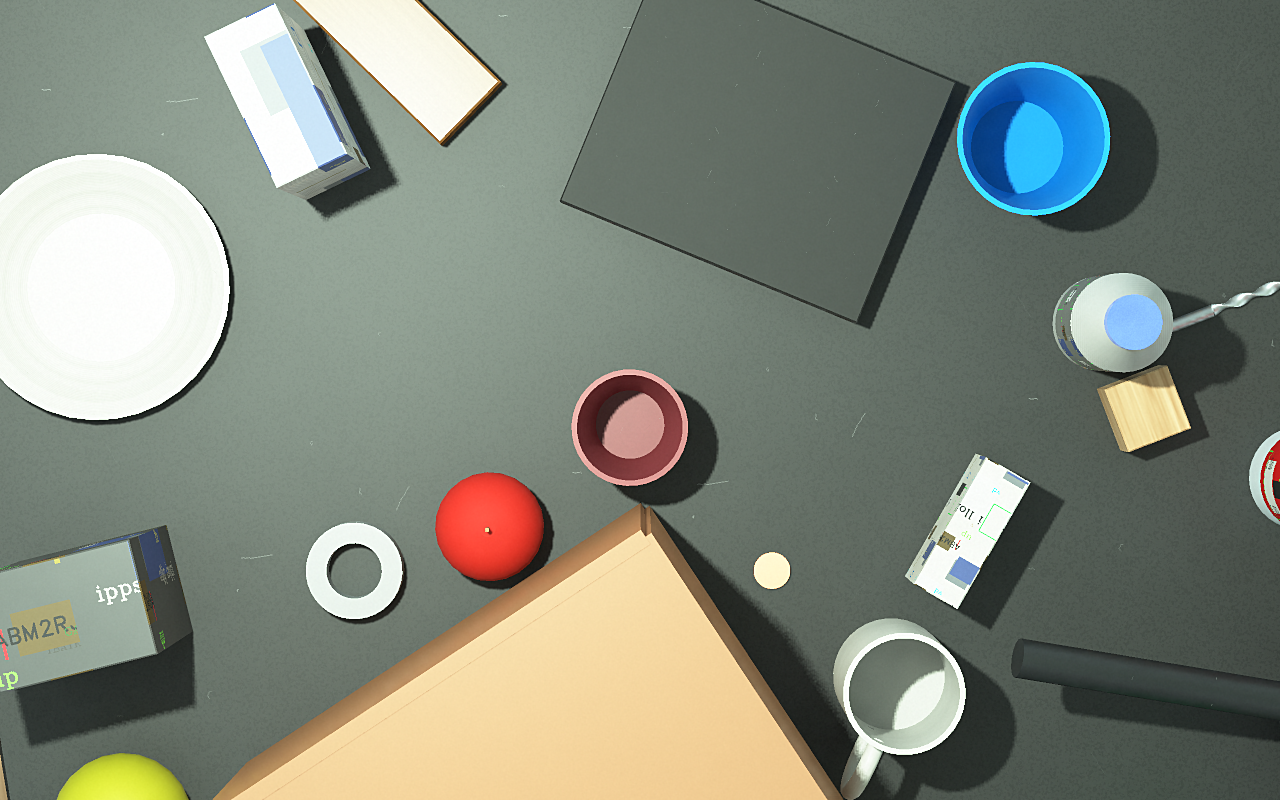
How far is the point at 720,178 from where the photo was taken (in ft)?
7.14

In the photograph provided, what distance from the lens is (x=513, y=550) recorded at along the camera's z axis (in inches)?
85.10

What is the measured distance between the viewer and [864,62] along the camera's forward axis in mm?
2176

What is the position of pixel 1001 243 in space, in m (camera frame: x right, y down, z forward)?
(0.210, -0.091, 2.211)

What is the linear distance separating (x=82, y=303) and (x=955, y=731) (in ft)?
1.85

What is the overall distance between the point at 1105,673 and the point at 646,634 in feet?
1.06

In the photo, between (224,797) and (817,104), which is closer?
(224,797)

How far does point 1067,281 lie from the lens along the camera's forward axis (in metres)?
2.21

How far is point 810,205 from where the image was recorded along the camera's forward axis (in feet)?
7.14

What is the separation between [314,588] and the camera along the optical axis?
2196 mm

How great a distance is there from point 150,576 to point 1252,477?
635 millimetres

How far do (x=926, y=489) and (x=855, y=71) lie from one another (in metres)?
0.25

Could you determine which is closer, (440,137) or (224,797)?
(224,797)

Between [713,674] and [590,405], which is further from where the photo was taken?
[590,405]

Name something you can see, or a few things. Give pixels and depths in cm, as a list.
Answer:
- box [759, 146]: 217.7 cm
- bottle [1113, 322]: 205.7 cm

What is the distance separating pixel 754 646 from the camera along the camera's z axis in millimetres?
2215

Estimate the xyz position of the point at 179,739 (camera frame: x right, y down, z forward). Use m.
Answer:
(-0.268, 0.198, 2.216)

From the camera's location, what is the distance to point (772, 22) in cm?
217.6
